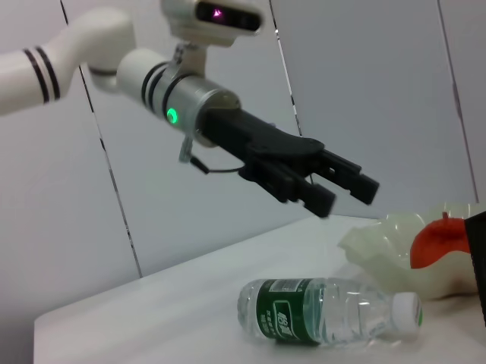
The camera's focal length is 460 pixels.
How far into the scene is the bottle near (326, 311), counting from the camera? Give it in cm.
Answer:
42 cm
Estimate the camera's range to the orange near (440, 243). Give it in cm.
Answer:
49 cm
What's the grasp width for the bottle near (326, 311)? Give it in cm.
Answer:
6 cm
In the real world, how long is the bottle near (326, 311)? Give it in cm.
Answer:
18 cm
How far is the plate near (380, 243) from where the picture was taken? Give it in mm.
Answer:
604 mm
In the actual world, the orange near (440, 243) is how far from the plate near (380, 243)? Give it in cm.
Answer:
12 cm
